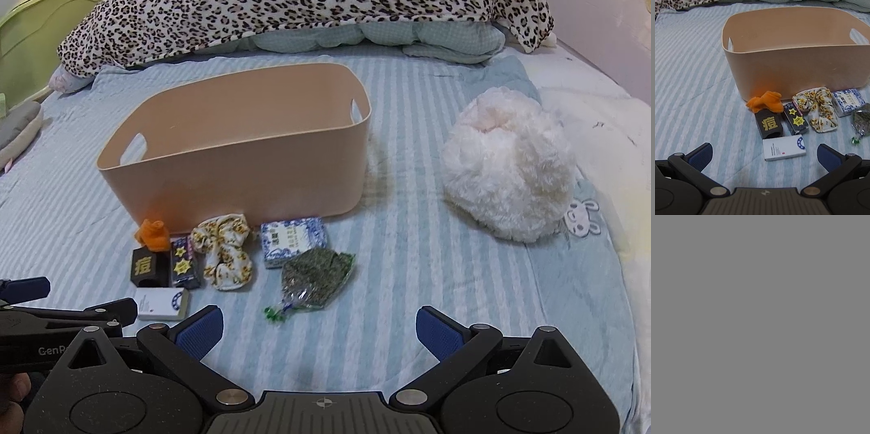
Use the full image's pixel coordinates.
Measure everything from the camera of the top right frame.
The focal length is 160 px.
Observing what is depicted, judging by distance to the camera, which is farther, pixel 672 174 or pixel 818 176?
pixel 818 176

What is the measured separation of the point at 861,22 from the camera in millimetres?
268

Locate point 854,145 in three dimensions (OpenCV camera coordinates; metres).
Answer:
(0.150, 0.063, 0.225)

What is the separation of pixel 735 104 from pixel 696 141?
0.322 feet

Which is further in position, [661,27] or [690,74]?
[661,27]

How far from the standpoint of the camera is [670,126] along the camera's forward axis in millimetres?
264

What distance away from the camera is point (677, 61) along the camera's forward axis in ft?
1.258

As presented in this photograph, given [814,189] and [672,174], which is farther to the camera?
[672,174]

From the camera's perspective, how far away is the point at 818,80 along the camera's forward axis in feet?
0.804

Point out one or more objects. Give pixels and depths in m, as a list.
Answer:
- floral scrunchie [818, 109]: 0.245 m
- gold character [768, 126]: 0.226 m
- black star box [795, 118]: 0.237 m
- orange cloth [765, 101]: 0.236 m
- blue-white box [848, 101]: 0.254 m
- beige bin [804, 69]: 0.224 m

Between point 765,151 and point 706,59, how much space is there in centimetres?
28.5

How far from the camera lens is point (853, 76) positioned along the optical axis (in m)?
0.250

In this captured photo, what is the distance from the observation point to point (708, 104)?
0.291 metres

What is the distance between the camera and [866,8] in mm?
580

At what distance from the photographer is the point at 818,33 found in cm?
36.9

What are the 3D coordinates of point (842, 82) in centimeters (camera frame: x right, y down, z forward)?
(14.5, -4.5, 26.1)

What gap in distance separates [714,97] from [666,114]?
10.9 centimetres

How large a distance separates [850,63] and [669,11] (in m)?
0.900
